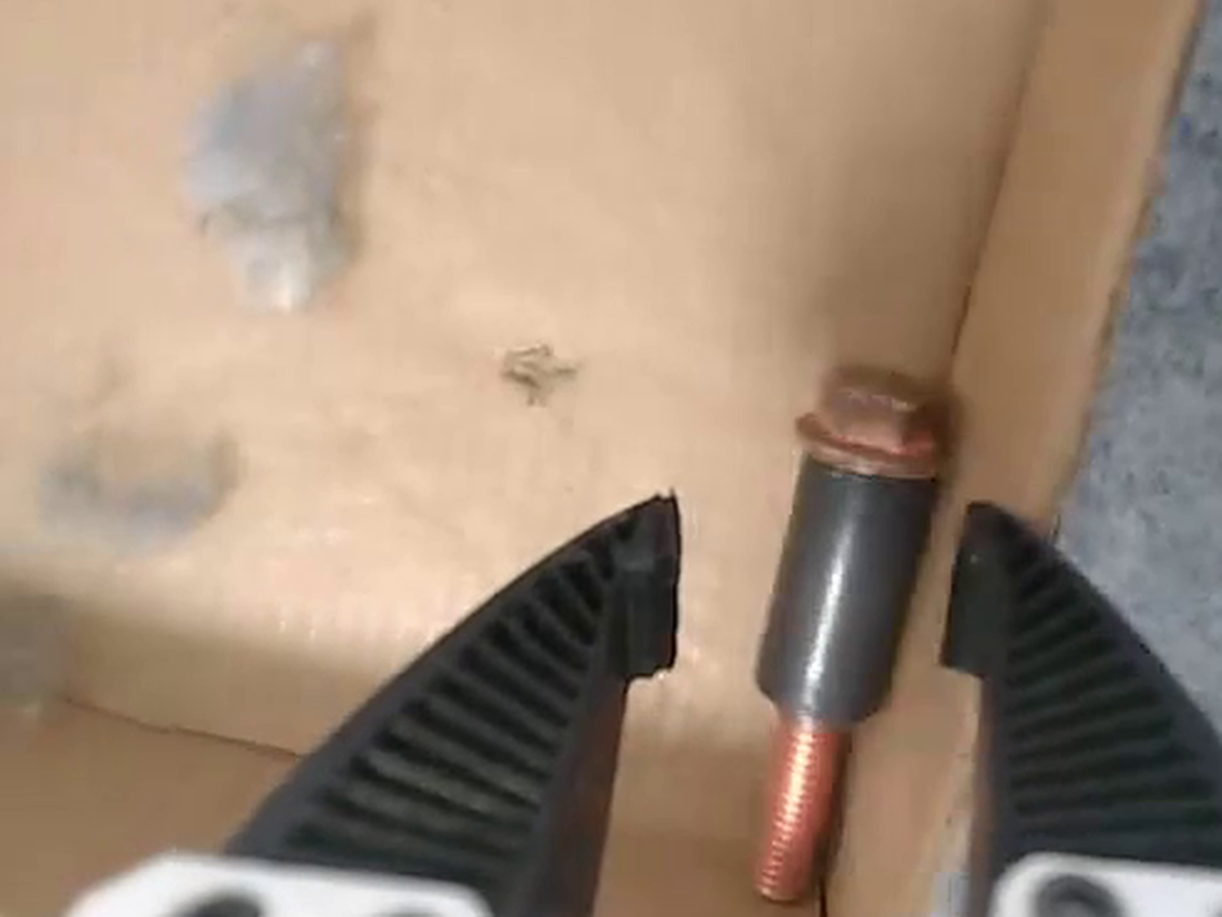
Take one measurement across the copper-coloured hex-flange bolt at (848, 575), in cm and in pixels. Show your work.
Physical size: about 8.0 cm
Endpoints: (794, 901), (882, 372)
Size in the image = sqrt((882 - 794)^2 + (901 - 372)^2) = 536 px
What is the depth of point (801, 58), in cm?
15.8
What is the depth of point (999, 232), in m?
0.16
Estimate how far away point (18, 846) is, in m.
0.14
